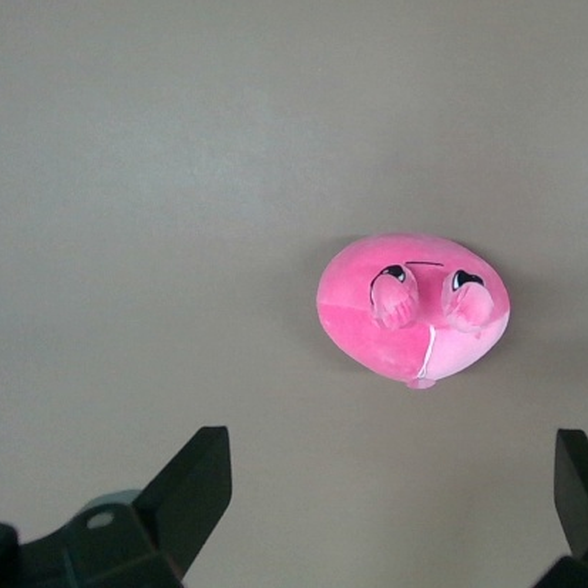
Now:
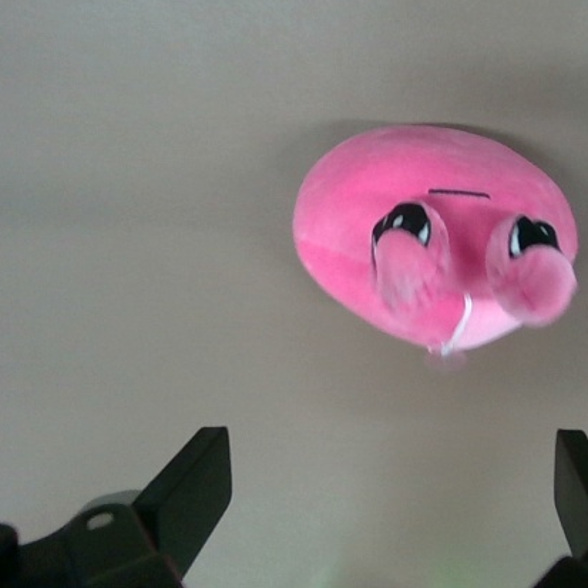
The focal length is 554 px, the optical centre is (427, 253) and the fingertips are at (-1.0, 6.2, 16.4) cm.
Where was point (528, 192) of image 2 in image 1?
[469, 265]
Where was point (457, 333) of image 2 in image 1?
[427, 357]
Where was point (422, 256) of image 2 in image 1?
[400, 287]
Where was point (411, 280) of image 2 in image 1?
[393, 300]
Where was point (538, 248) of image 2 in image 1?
[470, 283]
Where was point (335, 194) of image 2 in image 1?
[347, 269]
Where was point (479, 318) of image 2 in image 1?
[440, 343]
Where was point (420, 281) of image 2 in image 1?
[399, 301]
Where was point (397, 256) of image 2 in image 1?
[385, 287]
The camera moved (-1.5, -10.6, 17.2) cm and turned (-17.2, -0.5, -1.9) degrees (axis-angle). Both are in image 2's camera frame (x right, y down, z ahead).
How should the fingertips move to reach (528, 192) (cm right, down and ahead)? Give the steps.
Match in image 1: (469, 265)
Lens distortion: small
Without the rotation = (469, 265) rotated by (17.2, 0.5, 1.9) degrees = (478, 96)
Shift in y = 96 - 192 = -96 px
Pixels from centre = 96 - 253 = -157 px
Depth = (focal length * move down - pixels from centre * move ahead) / shift = (554 * (-10.6) - (-157) * 17.2) / (-96) = (-5872.4 - (-2700.4)) / (-96) = -3172 / (-96) = 33.0 cm
Right of the camera = (x - centre x) * depth / focal length = (528 - 427) * 33.0 / 554 = 6.0 cm
Down from the camera = (y - centre y) * depth / focal length = (192 - 253) * 33.0 / 554 = -3.6 cm
From the fingertips = (right, down, depth) - fingertips = (6.0, -3.6, 33.0) - (-1.0, 6.2, 16.4) = (7.0, -9.8, 16.6) cm
Between the fingers? no
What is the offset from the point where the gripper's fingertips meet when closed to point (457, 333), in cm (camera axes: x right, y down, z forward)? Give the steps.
Match in image 1: (427, 357)
Lens distortion: small
Without the rotation = (427, 357) rotated by (17.2, 0.5, 1.9) degrees = (431, 189)
Shift in y = 189 - 333 = -144 px
Pixels from centre = 189 - 253 = -64 px
Depth = (focal length * move down - pixels from centre * move ahead) / shift = (554 * (-10.6) - (-64) * 17.2) / (-144) = (-5872.4 - (-1100.8)) / (-144) = -4771.6 / (-144) = 33.1 cm
Right of the camera = (x - centre x) * depth / focal length = (457 - 427) * 33.1 / 554 = 1.8 cm
Down from the camera = (y - centre y) * depth / focal length = (333 - 253) * 33.1 / 554 = 4.8 cm
From the fingertips = (right, down, depth) - fingertips = (1.8, 4.8, 33.1) - (-1.0, 6.2, 16.4) = (2.8, -1.4, 16.7) cm
Between the fingers? no
